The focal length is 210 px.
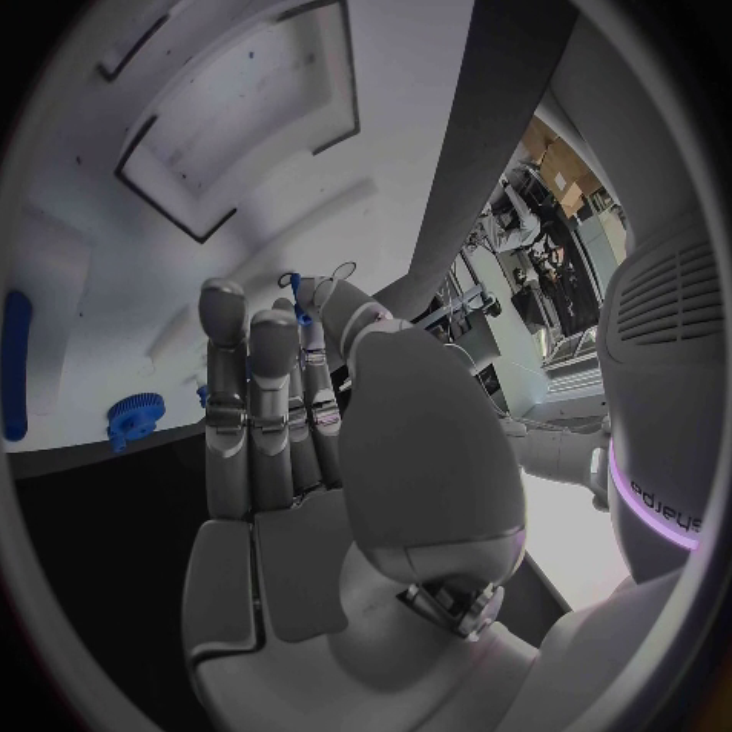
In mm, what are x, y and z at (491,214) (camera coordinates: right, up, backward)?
(1556, 1491, -2007)

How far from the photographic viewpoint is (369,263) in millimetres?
182

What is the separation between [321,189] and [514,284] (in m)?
3.250

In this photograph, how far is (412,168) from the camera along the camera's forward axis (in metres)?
0.106

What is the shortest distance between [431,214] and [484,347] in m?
1.439

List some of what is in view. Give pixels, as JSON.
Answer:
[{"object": "board", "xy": [89, 292]}]

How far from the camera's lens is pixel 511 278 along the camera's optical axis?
239.5 cm

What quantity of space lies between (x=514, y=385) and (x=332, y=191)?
3625mm

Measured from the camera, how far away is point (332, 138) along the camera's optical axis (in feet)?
0.175

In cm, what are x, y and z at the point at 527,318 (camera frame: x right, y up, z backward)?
(235.6, 55.4, -245.8)

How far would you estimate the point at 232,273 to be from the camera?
100 mm

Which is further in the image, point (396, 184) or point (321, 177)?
point (396, 184)

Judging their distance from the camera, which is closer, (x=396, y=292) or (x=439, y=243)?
(x=439, y=243)

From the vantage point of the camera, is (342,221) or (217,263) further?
(342,221)

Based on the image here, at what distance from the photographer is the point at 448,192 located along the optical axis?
0.491ft

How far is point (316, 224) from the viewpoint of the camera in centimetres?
10.4

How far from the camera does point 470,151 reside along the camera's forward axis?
11.2cm
